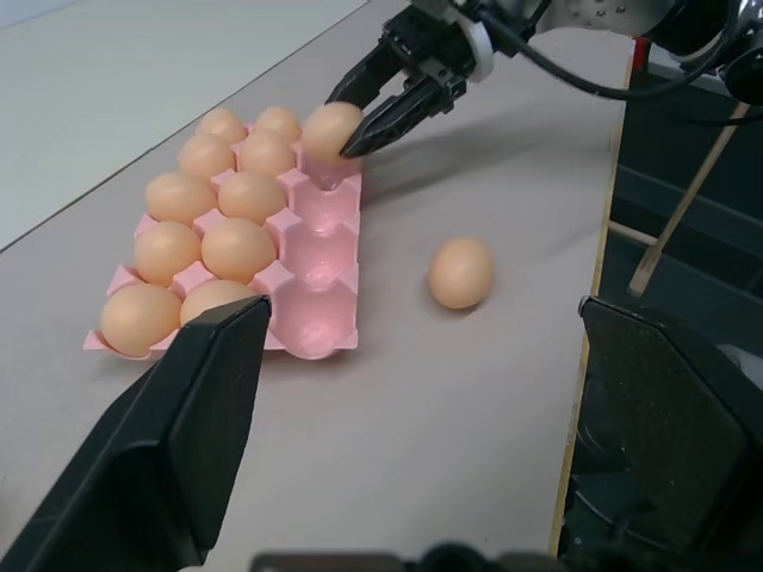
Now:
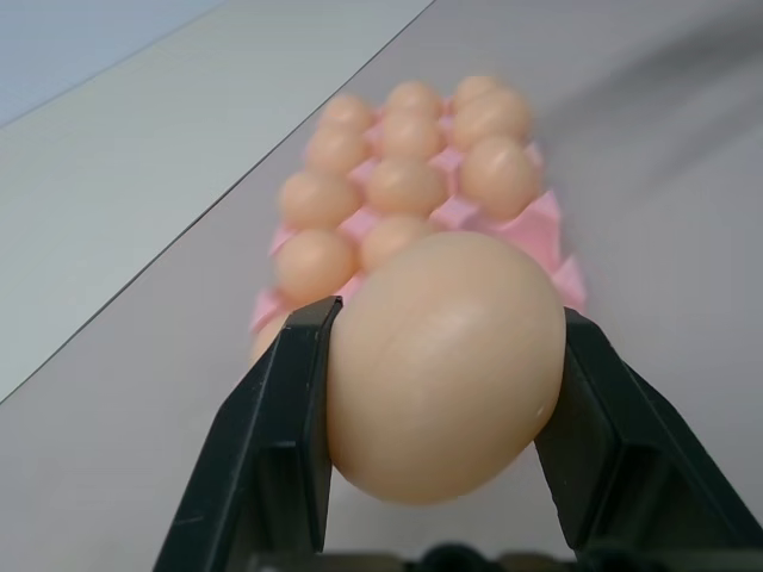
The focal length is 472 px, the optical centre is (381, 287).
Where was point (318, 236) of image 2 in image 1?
[173, 228]
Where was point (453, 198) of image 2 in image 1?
[287, 210]
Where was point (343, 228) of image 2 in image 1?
[196, 223]
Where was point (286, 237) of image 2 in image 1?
[148, 226]
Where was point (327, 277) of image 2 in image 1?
[176, 259]
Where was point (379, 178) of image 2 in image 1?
[230, 187]
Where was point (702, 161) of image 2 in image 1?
[486, 201]
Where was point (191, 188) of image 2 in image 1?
[78, 168]
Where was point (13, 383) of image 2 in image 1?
out of view
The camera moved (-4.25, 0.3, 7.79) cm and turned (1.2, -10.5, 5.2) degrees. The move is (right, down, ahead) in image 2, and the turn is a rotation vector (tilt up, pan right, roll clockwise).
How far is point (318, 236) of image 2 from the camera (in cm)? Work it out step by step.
Same point in image 1: (173, 228)
Lens distortion: small
Without the rotation = (173, 228) rotated by (-1.2, 10.5, -5.2) degrees = (266, 255)
Parallax in x = 266 - 318 = -52 px
Pixels from centre = 266 - 381 = -115 px
Depth = (focal length * move right - pixels from centre * move ahead) / parallax = (472 * (-4.25) - (-115) * 7.79) / (-52) = (-2006 - (-895.85)) / (-52) = -1110.15 / (-52) = 21.3 cm
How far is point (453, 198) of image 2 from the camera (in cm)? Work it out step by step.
Same point in image 1: (287, 210)
Lens distortion: small
Without the rotation = (287, 210) rotated by (-1.2, 10.5, -5.2) degrees = (369, 226)
Parallax in x = 369 - 453 = -84 px
Pixels from centre = 369 - 381 = -12 px
Depth = (focal length * move right - pixels from centre * move ahead) / parallax = (472 * (-4.25) - (-12) * 7.79) / (-84) = (-2006 - (-93.48)) / (-84) = -1912.52 / (-84) = 22.8 cm
